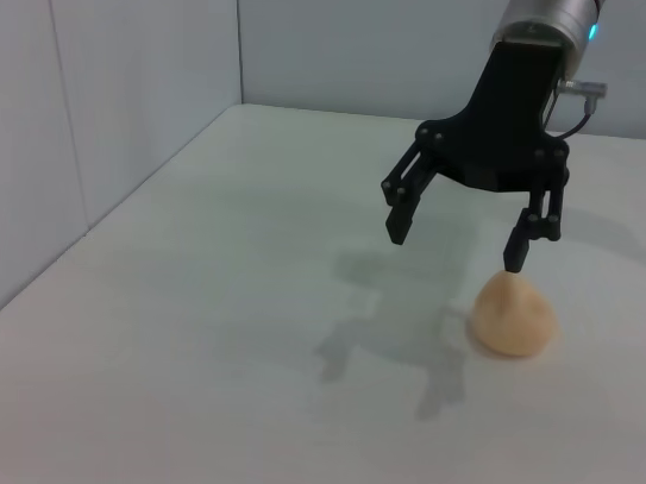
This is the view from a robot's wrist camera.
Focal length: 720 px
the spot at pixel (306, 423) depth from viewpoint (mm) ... 451
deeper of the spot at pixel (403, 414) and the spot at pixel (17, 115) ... spot at pixel (17, 115)
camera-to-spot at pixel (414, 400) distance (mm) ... 473
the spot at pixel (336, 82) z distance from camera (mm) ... 925
